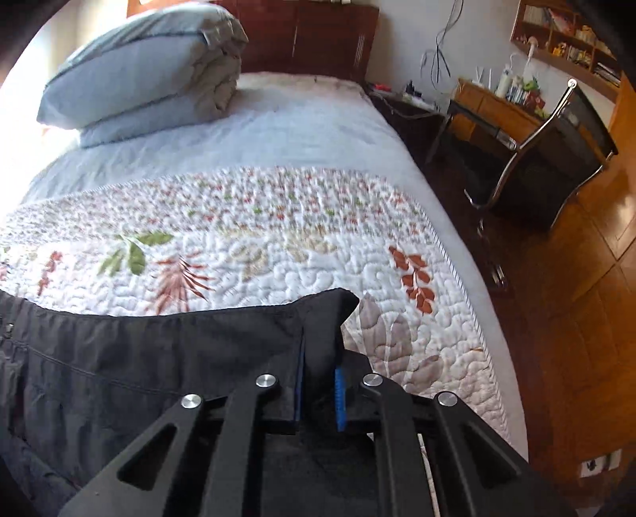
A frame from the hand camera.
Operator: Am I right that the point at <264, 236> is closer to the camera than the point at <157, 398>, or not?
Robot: No.
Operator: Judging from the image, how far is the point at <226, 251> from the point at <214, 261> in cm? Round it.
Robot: About 2 cm.
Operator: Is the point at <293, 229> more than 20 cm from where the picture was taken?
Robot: Yes.
